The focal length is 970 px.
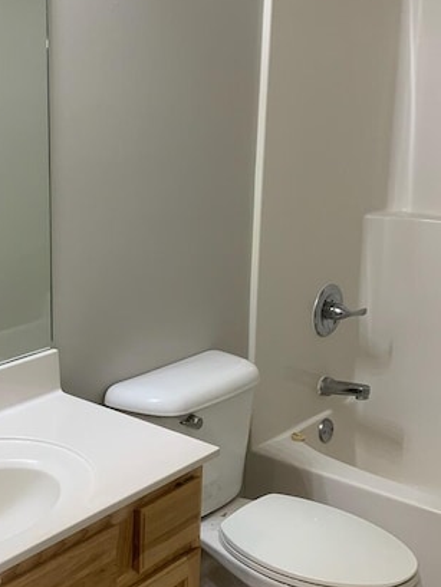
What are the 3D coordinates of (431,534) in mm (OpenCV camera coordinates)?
(563, 647, 2642)

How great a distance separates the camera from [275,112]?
8.74 feet

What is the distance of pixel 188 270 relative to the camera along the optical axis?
8.21 ft

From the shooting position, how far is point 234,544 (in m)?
2.27

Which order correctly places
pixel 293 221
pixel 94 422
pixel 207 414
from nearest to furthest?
pixel 94 422 → pixel 207 414 → pixel 293 221

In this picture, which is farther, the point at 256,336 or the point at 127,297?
the point at 256,336

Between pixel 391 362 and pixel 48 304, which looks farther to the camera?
pixel 391 362

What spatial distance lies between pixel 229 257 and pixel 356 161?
65 centimetres

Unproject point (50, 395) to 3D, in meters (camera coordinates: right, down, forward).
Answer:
(-0.38, 0.23, 2.14)

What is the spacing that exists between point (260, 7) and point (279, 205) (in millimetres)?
539

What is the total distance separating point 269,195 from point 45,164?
833 millimetres

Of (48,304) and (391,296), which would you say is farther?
(391,296)

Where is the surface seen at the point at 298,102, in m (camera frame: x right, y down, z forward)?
(0.21, -0.53, 2.74)

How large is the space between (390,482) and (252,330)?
1.88ft

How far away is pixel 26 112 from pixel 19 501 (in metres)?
0.80

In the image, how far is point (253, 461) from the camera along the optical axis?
9.17ft

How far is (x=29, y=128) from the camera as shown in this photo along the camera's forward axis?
6.61ft

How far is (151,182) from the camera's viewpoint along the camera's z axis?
7.65ft

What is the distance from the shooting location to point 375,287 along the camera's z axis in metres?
3.20

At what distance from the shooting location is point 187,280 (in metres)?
2.50

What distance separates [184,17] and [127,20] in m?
0.20

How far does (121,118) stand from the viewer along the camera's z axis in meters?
2.21

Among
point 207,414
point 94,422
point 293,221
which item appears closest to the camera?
point 94,422
